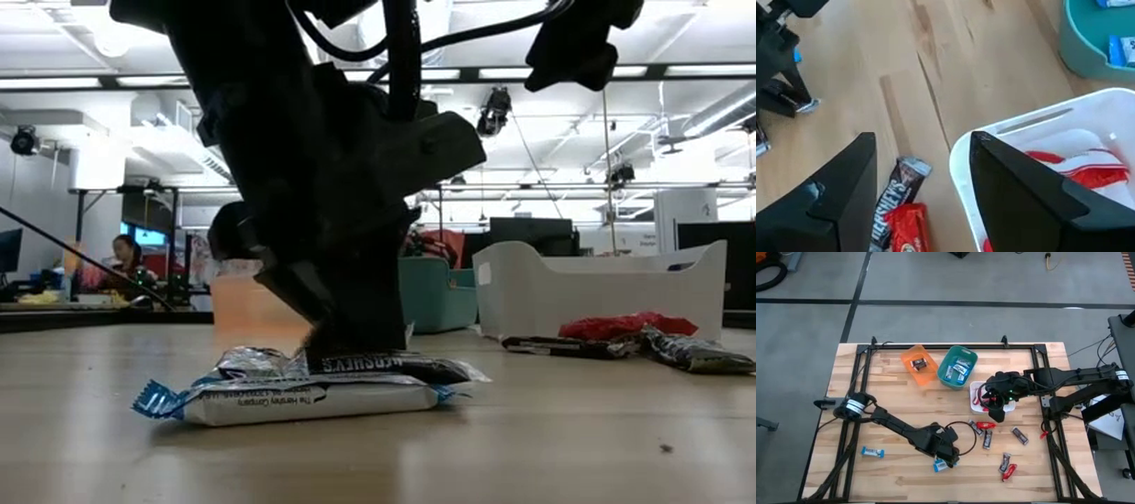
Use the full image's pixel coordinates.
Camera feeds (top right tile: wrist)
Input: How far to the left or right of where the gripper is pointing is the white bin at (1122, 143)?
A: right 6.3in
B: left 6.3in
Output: A
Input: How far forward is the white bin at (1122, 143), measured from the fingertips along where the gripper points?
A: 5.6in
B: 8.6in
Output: A
